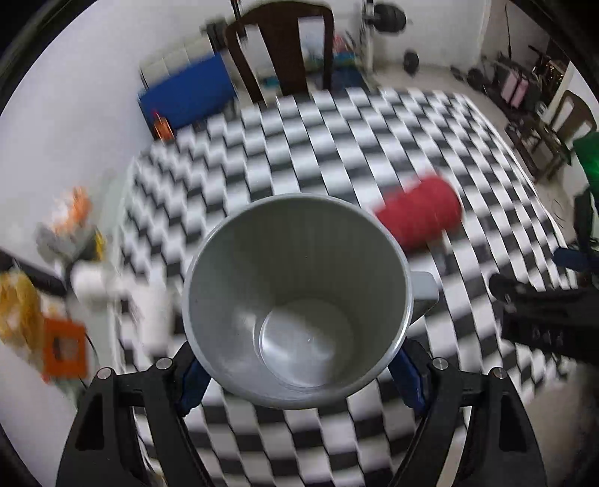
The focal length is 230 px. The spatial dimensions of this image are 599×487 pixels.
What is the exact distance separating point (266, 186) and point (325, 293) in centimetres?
25.8

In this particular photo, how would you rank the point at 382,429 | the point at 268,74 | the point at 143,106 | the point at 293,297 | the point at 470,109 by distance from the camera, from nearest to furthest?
1. the point at 293,297
2. the point at 382,429
3. the point at 470,109
4. the point at 143,106
5. the point at 268,74

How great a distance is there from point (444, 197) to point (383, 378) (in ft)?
0.73

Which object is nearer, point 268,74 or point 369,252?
point 369,252

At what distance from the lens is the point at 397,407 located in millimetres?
219

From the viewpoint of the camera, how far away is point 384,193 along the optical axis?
317 mm

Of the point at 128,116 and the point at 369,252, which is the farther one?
the point at 128,116

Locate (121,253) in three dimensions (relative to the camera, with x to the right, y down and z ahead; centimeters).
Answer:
(-34.0, -0.1, 33.9)

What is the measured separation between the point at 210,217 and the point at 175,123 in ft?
2.93

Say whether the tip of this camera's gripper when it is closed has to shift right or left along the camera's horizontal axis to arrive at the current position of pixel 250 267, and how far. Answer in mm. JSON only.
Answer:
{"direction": "left", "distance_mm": 24}

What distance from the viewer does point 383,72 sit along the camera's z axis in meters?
1.61

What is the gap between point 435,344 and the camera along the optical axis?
24.0 cm

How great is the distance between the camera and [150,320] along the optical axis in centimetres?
23.4

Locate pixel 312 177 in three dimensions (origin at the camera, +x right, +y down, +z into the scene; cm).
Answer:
(1.8, -11.7, 33.9)

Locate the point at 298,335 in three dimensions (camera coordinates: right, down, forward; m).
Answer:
(-0.002, 0.045, 0.123)

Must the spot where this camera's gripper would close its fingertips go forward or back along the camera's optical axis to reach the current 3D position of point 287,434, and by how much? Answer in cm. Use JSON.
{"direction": "forward", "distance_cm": 9.2}

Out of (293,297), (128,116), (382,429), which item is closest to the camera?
(293,297)

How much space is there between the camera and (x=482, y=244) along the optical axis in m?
0.27

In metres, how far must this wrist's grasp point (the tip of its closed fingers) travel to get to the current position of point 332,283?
0.03

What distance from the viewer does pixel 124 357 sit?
27.3cm

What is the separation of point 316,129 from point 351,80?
139.5 centimetres

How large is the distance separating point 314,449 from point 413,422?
0.13 metres

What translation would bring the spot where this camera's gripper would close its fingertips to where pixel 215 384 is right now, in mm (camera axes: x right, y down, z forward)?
(-112, 136, 122)

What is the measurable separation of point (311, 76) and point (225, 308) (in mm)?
2051

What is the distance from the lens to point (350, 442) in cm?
21.0

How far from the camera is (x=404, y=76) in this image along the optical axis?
1.57 metres

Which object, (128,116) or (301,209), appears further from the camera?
(128,116)
